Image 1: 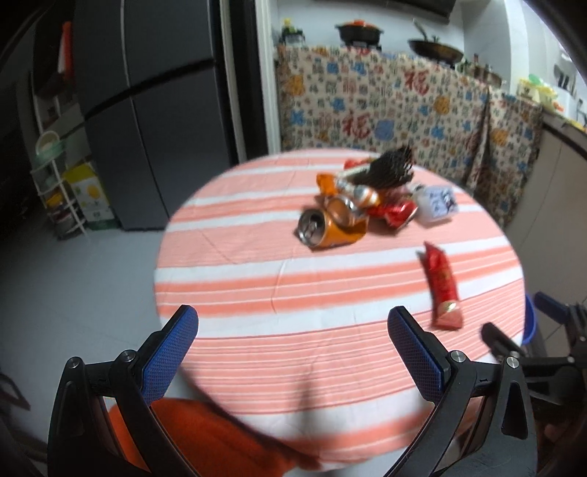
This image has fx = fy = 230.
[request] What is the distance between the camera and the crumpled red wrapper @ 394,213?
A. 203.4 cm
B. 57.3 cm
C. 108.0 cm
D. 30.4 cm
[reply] D. 30.4 cm
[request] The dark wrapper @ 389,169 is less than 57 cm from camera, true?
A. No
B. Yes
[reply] B. Yes
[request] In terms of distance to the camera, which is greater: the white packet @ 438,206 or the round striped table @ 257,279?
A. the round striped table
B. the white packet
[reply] B. the white packet
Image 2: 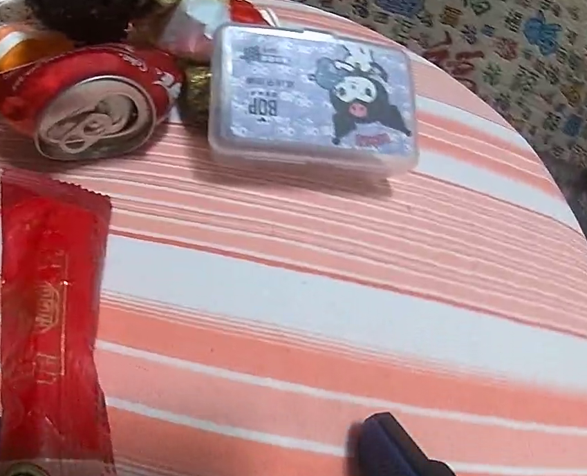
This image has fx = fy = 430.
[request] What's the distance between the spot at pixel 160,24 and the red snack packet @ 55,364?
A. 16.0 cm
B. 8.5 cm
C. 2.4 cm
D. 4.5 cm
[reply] A. 16.0 cm
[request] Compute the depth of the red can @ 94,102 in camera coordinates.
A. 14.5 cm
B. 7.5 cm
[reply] A. 14.5 cm
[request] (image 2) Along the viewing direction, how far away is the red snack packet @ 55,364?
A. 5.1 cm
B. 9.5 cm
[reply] B. 9.5 cm
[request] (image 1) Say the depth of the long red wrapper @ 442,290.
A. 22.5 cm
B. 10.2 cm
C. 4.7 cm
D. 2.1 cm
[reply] A. 22.5 cm
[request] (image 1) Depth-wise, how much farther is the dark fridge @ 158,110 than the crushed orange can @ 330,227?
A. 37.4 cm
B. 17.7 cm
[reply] A. 37.4 cm
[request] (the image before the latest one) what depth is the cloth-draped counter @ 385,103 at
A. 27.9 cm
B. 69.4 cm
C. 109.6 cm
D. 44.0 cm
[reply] B. 69.4 cm
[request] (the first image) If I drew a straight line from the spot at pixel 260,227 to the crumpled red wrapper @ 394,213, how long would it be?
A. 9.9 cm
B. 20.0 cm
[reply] B. 20.0 cm
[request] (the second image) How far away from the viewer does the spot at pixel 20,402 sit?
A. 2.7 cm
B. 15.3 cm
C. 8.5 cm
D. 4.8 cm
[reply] C. 8.5 cm
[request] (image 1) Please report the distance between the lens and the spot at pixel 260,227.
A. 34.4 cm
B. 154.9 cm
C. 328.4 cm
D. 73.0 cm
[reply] A. 34.4 cm
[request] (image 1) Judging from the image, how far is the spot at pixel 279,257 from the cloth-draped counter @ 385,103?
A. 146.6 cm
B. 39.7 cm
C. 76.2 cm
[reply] C. 76.2 cm
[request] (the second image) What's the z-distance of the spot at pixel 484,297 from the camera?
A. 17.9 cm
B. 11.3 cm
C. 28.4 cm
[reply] A. 17.9 cm
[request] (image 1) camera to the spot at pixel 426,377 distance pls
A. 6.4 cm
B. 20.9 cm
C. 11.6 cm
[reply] A. 6.4 cm
